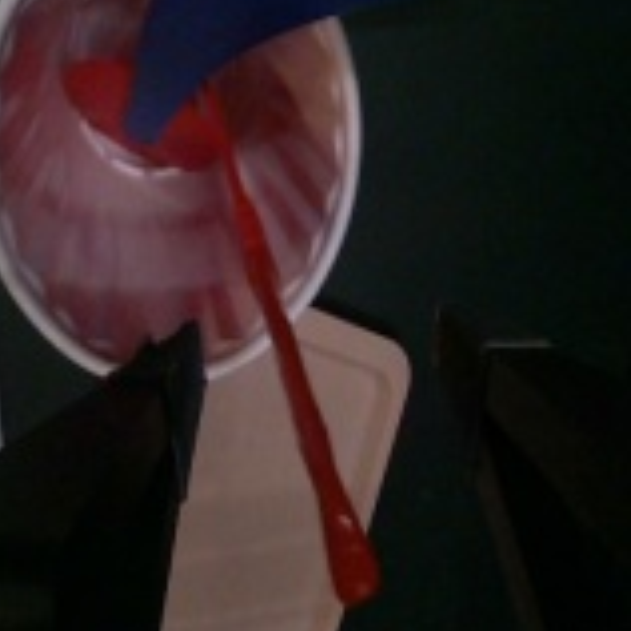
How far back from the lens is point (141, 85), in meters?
That's 0.17m.
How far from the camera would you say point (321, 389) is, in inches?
I'd say 13in.
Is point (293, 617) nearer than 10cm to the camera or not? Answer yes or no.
no
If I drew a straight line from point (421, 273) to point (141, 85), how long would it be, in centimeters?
approx 18cm
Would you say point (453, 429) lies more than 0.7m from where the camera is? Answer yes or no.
no
